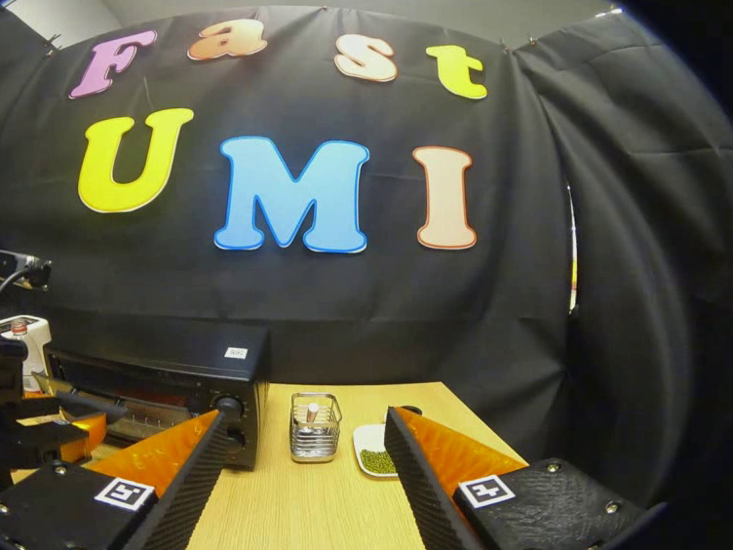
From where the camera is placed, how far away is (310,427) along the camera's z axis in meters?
0.39

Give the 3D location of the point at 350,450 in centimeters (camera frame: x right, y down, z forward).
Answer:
(-1.2, 32.2, 43.9)

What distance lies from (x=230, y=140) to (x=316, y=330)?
550mm

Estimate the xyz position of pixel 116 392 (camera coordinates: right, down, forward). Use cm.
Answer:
(-32.5, 18.0, 29.1)

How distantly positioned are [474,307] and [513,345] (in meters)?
0.18

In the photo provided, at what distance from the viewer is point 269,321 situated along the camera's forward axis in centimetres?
67.2

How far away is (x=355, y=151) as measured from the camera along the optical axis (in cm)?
70.3

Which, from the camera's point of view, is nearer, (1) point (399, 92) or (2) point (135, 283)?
(2) point (135, 283)

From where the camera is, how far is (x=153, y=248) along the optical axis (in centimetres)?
60.0

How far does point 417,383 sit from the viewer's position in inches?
29.50

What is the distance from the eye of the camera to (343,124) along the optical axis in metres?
0.70

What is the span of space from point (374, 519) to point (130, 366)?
1.256ft

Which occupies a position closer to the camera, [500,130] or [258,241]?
[258,241]

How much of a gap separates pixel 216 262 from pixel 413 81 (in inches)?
31.03

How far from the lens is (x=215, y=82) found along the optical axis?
2.006 ft

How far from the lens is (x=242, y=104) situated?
2.081 ft

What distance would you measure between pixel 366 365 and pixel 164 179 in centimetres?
70.4

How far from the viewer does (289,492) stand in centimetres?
31.3

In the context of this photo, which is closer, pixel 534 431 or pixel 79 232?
pixel 79 232

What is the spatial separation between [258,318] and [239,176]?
0.37m

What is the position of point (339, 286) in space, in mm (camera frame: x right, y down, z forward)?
(-60, 29, 704)
